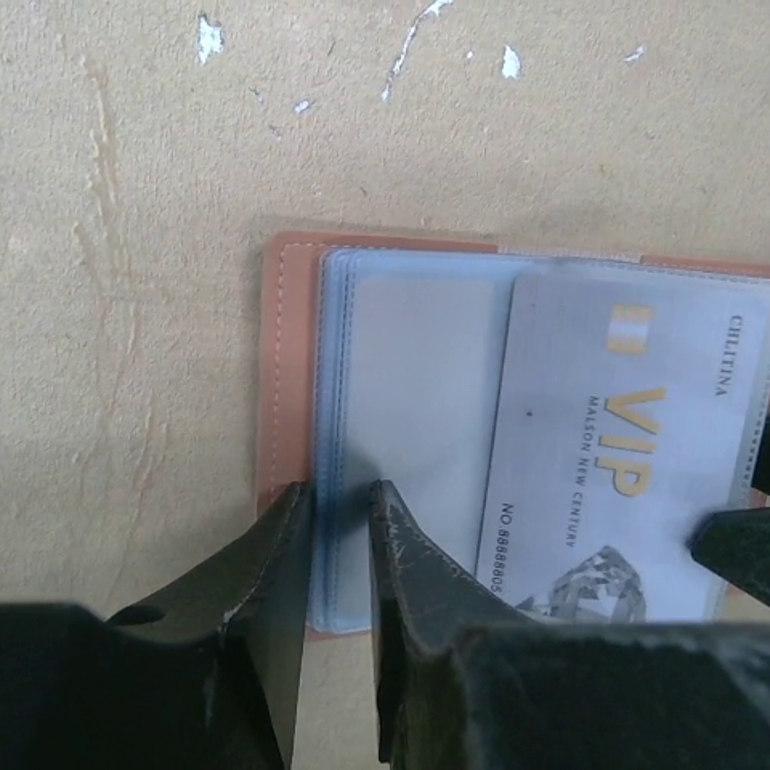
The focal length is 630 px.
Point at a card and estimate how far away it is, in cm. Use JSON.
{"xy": [636, 384], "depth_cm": 16.0}
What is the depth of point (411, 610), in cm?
7.4
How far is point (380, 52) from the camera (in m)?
0.14
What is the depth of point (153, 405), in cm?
14.0
